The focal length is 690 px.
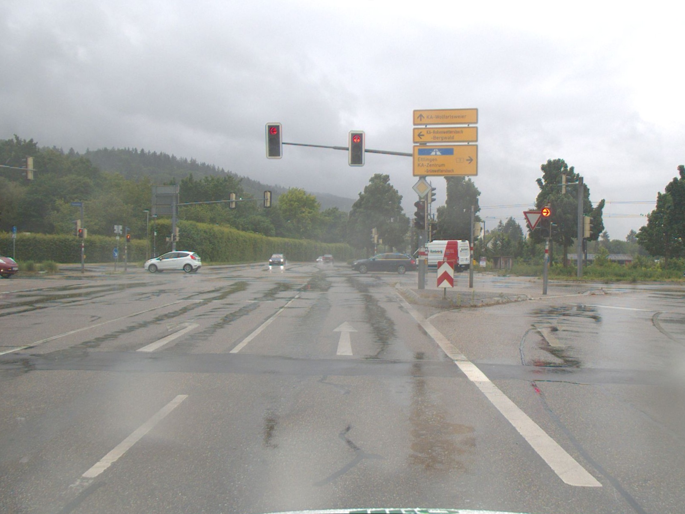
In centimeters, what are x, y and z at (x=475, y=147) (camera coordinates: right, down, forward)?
(529, -415, 2741)

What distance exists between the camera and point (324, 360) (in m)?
9.66

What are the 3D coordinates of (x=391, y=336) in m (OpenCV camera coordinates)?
(1.47, 2.28, 20.63)

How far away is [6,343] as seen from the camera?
11.2m

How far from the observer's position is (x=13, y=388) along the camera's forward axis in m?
7.62

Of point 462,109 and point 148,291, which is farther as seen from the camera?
point 462,109

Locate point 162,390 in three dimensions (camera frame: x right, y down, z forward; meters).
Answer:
(-1.96, 1.39, 7.62)

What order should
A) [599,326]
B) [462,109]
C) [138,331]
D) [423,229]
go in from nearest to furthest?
[138,331] → [599,326] → [423,229] → [462,109]

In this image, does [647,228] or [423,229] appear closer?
[423,229]

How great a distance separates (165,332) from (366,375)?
5.22m

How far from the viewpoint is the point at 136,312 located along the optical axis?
653 inches

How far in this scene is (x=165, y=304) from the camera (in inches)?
750

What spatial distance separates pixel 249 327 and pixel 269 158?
49.9 feet

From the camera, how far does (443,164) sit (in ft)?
90.7

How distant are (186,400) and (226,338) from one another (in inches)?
191

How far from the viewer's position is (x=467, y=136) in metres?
27.4

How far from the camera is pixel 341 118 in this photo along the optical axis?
27.7 m

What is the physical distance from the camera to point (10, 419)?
6247 millimetres

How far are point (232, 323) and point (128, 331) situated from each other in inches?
82.1

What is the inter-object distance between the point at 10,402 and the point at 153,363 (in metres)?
2.58

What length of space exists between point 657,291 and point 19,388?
28362 millimetres

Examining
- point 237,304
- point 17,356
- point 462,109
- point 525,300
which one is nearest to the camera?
point 17,356

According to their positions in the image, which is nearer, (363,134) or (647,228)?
(363,134)
